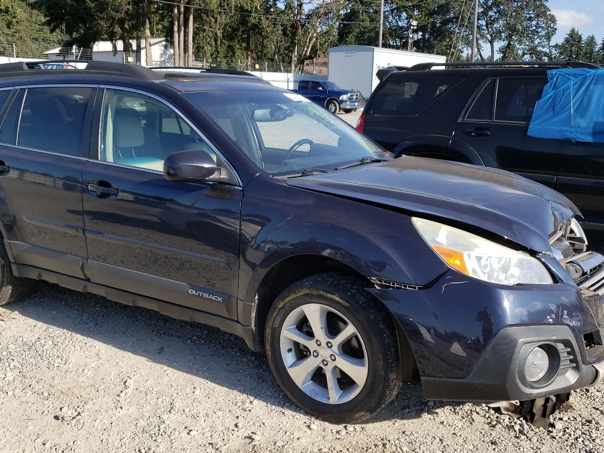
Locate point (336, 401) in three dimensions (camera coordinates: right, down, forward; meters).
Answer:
(0.17, 0.90, 3.20)

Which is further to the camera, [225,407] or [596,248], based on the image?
[596,248]

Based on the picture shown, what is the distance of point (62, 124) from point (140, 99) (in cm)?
73

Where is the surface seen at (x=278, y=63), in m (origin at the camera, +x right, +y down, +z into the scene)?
(-2.26, -15.51, 59.67)

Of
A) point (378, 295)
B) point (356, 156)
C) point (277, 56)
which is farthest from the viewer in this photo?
point (277, 56)

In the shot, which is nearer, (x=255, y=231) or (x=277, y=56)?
(x=255, y=231)

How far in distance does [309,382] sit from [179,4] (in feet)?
149

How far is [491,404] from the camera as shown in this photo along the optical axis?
3400mm

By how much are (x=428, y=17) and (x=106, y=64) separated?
77.1m

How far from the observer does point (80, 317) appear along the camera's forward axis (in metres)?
4.71

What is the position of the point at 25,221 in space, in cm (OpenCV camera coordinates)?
(-200, -4, 443)

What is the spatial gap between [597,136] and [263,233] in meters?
4.21

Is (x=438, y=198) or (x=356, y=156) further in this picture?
(x=356, y=156)

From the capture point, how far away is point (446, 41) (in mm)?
75817

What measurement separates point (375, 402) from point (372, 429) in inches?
9.2

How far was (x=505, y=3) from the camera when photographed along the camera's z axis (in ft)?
256

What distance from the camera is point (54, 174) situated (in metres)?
4.20

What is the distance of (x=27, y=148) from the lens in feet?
14.7

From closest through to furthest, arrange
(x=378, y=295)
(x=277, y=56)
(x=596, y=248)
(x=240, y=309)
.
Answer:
1. (x=378, y=295)
2. (x=240, y=309)
3. (x=596, y=248)
4. (x=277, y=56)

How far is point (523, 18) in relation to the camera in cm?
7863

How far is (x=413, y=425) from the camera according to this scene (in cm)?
328

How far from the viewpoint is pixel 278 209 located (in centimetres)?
332

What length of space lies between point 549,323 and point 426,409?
3.03ft
